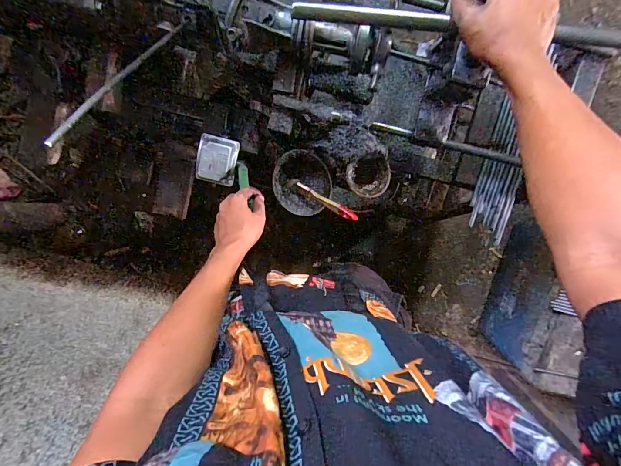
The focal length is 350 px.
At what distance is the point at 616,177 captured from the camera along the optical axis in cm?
24.7

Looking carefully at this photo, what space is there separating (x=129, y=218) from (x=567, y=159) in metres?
1.339

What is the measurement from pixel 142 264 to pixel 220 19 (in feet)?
3.437

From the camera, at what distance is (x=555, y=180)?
27.8cm

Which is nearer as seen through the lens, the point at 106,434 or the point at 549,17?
the point at 106,434

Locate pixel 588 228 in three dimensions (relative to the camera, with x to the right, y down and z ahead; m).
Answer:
(0.201, -0.003, 0.251)

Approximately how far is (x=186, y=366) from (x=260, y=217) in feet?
0.856

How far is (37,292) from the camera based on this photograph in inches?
39.43

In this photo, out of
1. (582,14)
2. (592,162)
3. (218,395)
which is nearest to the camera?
(592,162)

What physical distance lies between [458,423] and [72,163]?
4.735 feet

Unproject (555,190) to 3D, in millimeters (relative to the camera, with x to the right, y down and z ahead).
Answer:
(195, -33, 276)

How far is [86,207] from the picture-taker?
4.193 ft

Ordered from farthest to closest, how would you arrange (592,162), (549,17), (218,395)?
(549,17)
(218,395)
(592,162)

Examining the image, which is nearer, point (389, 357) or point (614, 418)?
point (614, 418)

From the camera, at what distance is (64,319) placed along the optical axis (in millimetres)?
910

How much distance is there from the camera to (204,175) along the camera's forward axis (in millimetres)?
642

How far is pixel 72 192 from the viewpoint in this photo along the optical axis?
1270 mm

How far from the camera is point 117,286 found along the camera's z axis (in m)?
1.181

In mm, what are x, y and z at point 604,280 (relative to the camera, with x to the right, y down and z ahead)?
(197, 32, 233)

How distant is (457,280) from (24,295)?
112.5 cm

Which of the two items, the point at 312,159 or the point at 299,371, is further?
the point at 312,159

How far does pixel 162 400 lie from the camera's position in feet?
1.056

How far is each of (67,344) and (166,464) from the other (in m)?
0.779
